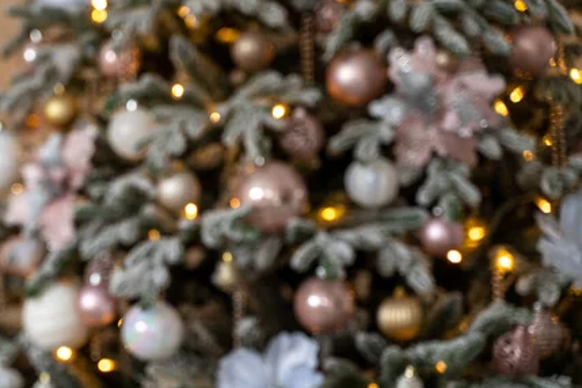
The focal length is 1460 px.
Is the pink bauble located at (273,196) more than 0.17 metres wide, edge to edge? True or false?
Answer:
False.
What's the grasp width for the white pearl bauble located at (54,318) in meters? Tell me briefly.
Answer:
roughly 0.09 metres
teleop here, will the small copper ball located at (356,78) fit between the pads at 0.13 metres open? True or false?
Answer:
True.
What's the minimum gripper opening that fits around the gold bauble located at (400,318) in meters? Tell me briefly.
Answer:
0.07 metres, roughly.
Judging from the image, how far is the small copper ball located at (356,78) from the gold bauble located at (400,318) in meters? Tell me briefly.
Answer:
Roughly 0.33 metres in a straight line.
